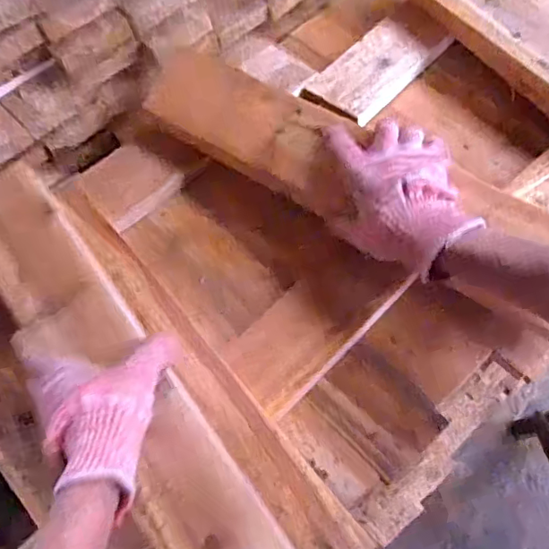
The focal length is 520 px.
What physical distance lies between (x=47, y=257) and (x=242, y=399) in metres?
0.22

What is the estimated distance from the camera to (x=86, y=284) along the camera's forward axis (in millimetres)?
499

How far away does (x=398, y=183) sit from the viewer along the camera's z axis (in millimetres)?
434

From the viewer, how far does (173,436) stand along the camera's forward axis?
40.9cm

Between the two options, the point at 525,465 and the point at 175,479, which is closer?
the point at 175,479

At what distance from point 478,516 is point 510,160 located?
3.243ft

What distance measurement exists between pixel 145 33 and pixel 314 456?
1.643ft

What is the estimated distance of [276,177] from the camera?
568 millimetres

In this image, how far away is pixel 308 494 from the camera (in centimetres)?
39.7

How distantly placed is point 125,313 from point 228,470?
17.4 centimetres

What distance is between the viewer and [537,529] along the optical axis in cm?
115.8

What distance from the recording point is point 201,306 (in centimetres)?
54.4

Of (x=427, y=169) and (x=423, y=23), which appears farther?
(x=423, y=23)

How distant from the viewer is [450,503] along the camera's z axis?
3.939 ft

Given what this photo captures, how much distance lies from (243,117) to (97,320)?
26.1cm

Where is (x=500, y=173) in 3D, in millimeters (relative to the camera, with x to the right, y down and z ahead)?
(251, -110, 577)

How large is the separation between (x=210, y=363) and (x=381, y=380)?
159 millimetres

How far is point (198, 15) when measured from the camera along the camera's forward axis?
0.68 meters

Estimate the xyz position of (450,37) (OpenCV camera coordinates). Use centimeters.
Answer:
(21.9, -28.6, 67.1)

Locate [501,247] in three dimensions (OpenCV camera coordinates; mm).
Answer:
(173, -20, 387)

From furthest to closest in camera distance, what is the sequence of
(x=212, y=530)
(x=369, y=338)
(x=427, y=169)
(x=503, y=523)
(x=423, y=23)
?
(x=503, y=523), (x=423, y=23), (x=369, y=338), (x=427, y=169), (x=212, y=530)

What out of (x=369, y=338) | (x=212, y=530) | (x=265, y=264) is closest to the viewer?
(x=212, y=530)

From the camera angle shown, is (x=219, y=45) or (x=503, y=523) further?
(x=503, y=523)
